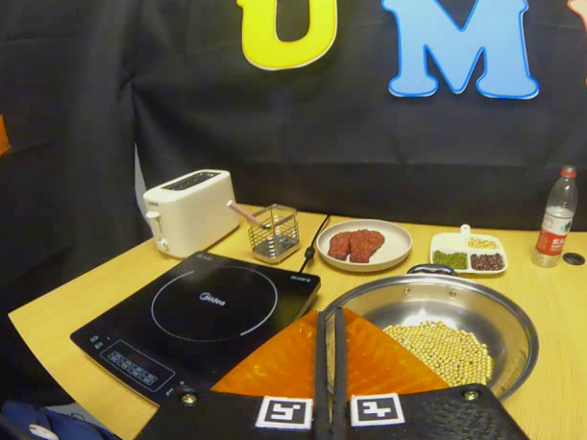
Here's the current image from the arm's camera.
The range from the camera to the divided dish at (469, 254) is 56 cm.
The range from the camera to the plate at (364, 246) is 63 cm.
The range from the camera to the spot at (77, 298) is 48 cm.
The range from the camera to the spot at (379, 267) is 56 cm.
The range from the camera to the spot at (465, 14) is 47 cm.
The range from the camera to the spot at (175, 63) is 85 cm.
